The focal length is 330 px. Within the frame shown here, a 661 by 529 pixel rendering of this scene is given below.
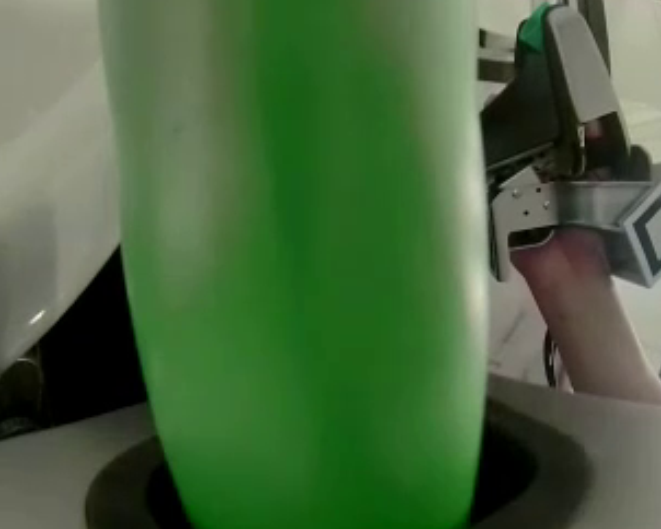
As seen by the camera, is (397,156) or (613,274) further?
(613,274)

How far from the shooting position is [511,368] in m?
0.413

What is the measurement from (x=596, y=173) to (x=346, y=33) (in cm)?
20.7

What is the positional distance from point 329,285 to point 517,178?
0.182 m

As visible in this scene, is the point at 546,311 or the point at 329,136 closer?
the point at 329,136

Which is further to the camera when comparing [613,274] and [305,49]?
[613,274]

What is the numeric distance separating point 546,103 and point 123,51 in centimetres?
22.8

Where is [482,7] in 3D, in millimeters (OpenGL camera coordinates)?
(193, 311, -305)

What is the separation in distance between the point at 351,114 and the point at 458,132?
20mm

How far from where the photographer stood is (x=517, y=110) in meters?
0.192

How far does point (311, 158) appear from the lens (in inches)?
1.76

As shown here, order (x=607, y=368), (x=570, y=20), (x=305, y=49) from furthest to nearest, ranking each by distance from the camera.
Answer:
1. (x=607, y=368)
2. (x=570, y=20)
3. (x=305, y=49)

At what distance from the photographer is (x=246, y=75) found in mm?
42

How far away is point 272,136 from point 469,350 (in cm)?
5.0

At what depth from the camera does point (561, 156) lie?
17.2 cm

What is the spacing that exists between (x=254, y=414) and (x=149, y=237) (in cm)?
3.6

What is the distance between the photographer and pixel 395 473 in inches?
2.28

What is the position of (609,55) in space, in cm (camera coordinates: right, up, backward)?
(38.8, 26.5, -30.5)

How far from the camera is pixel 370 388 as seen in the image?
0.054 meters

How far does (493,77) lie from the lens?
1.154 ft

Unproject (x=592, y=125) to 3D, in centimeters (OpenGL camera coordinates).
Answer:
(15.8, 7.6, -15.3)

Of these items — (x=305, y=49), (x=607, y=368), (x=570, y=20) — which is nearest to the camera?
(x=305, y=49)

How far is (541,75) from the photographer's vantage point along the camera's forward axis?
167mm
